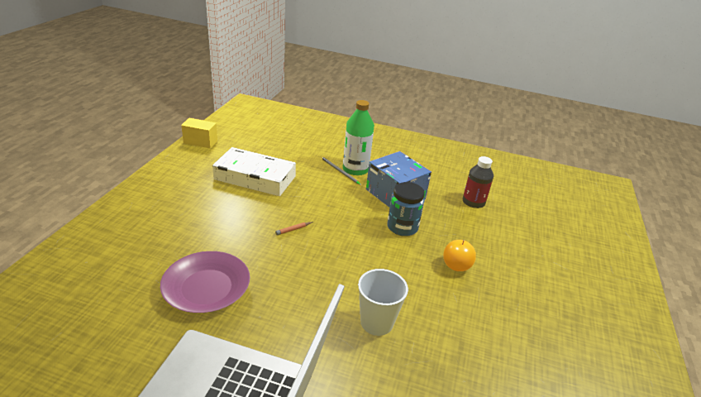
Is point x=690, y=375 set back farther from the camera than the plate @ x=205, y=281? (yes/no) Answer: yes
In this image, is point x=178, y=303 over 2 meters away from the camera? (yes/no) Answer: no
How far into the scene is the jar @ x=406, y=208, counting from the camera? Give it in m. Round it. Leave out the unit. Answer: 1.02
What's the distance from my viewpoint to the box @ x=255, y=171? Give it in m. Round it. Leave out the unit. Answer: 1.15
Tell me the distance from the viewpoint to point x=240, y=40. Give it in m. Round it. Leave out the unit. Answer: 2.63
